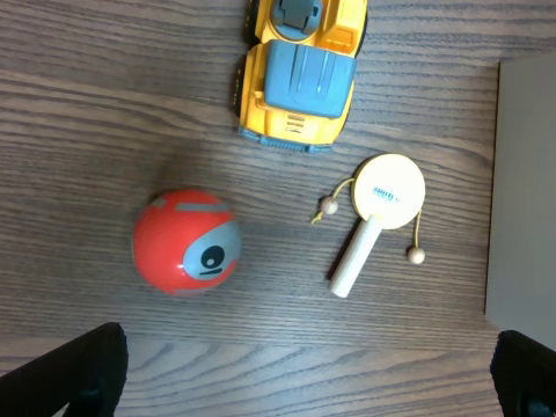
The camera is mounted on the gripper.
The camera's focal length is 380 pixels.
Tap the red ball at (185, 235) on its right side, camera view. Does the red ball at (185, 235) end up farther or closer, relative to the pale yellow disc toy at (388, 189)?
Farther.
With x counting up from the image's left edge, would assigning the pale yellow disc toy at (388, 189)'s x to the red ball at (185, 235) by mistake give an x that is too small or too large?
Too large.
